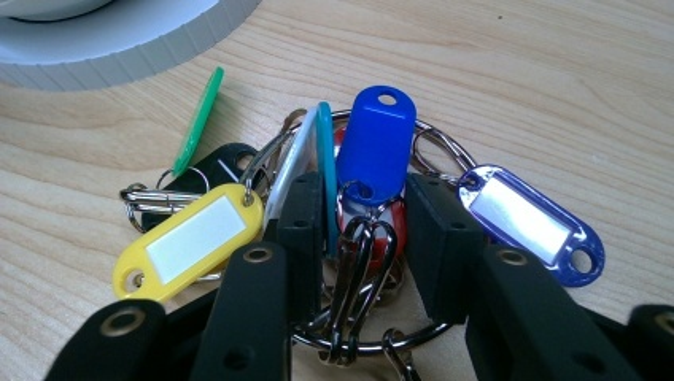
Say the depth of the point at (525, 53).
0.148m.
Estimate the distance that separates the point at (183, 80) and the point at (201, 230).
0.090m.
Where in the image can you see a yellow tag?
(186, 238)
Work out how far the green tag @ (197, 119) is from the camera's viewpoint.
0.129m.
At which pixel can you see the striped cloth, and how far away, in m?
The camera can't see the striped cloth from here.
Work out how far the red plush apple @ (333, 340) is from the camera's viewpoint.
No red plush apple in view, so I can't say.
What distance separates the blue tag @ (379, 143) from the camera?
0.094m.
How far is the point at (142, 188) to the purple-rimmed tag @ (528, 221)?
0.132m.
